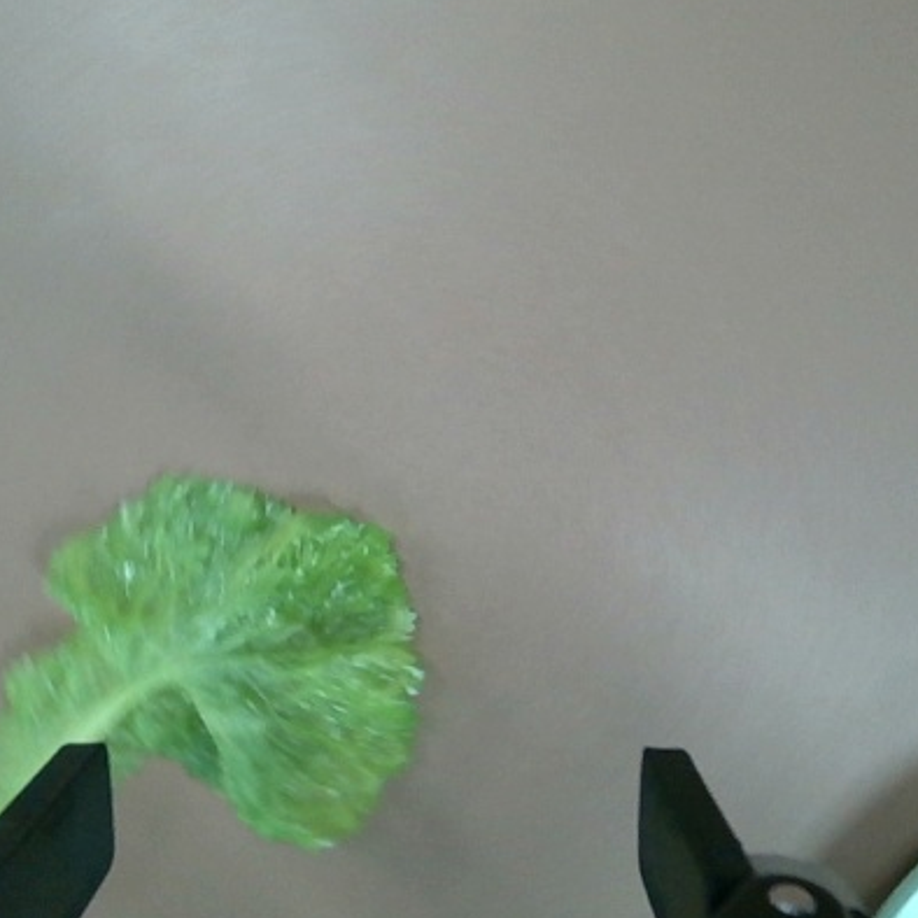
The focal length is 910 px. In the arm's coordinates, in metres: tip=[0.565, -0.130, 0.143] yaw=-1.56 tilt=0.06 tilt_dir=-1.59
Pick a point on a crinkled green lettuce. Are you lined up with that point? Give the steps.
Crinkled green lettuce: at (241, 646)
Where the gripper would land: (376, 604)
Gap right in the image ≈ -0.045 m
Gap up in the image ≈ -0.011 m
Image right, in the arm's axes = (cos(yaw), sin(yaw)) = (cos(-1.56), sin(-1.56)) = (0.011, -1.000)
Image up, in the arm's axes = (-sin(yaw), cos(yaw)) = (1.000, 0.011)
Move = gap right · image right + gap up · image up = -0.045 · (0.011, -1.000) + (-0.011) · (1.000, 0.011) = (-0.011, 0.045) m
Target = tip + move = (0.565, -0.130) + (-0.011, 0.045) = (0.554, -0.085) m
Distance to move = √((-0.011)² + 0.045²) = 0.046 m
Lined up (within 0.02 m)? 0.046 ≥ 0.02, so no
